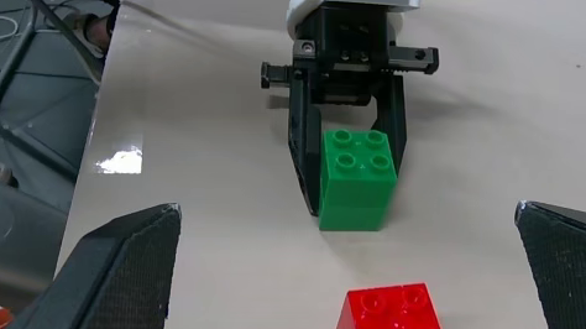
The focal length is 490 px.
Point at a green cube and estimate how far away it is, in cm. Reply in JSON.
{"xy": [356, 175], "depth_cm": 21.5}
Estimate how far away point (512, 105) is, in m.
0.309
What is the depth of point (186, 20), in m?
0.344
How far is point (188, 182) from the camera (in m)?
0.248
